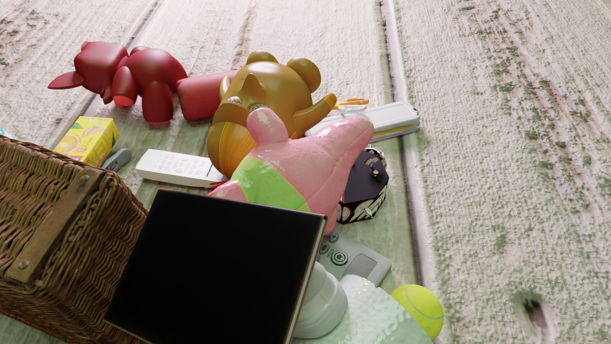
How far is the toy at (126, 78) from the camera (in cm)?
78.2
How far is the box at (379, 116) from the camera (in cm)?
74.4
